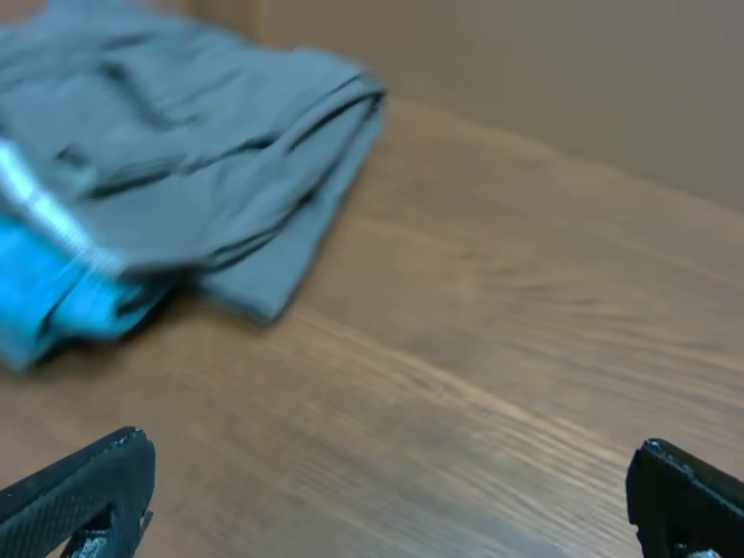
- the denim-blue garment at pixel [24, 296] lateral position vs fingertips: Left 6 in.
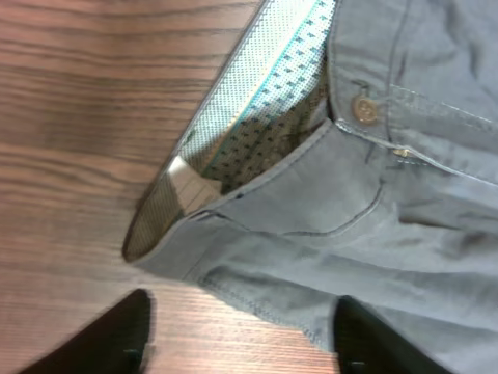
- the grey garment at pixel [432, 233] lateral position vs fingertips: Right 4 in.
